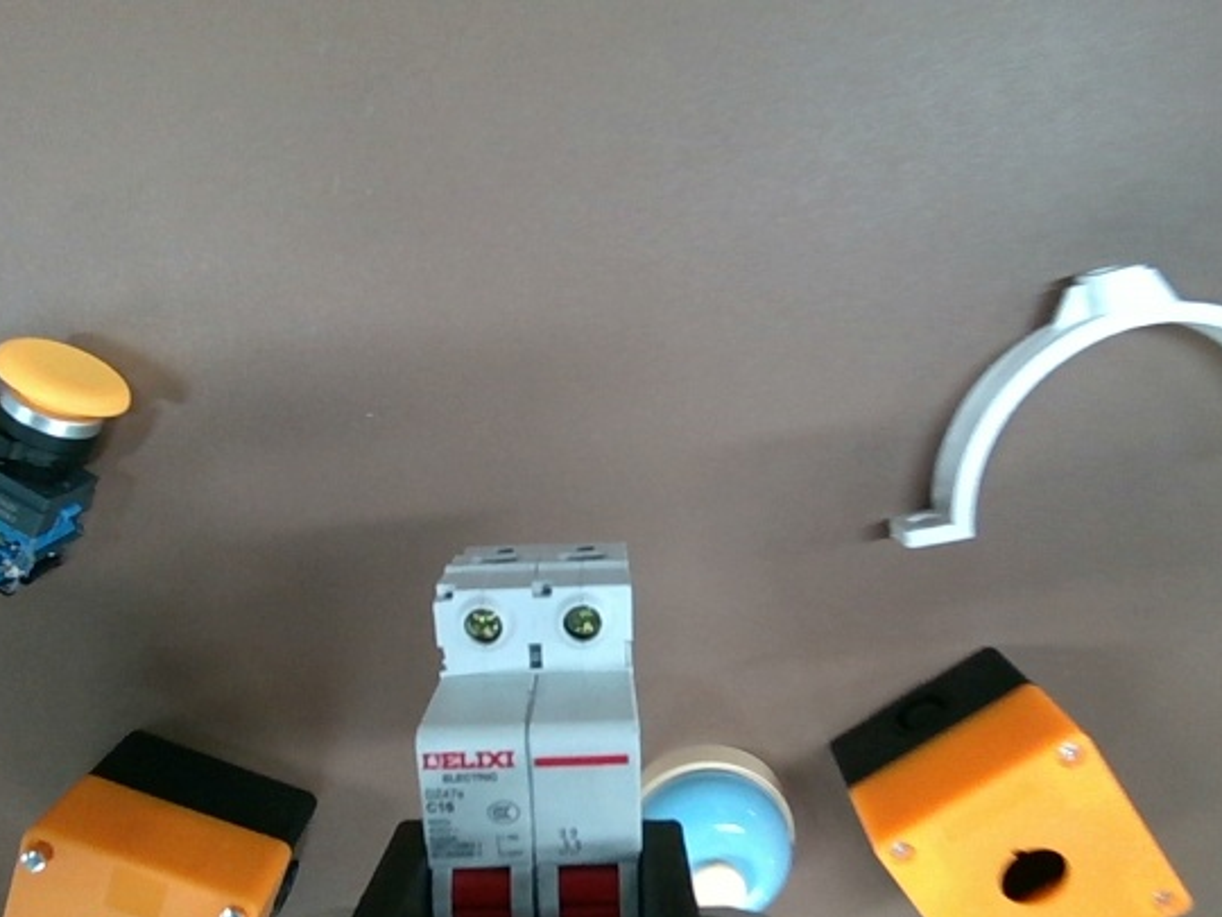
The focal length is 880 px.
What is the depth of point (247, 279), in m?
0.281
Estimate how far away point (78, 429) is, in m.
0.270
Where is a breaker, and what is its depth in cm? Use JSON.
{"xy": [528, 746], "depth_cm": 14.0}
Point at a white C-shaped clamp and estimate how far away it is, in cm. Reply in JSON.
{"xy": [1105, 304], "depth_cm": 26.4}
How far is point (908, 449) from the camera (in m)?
0.293
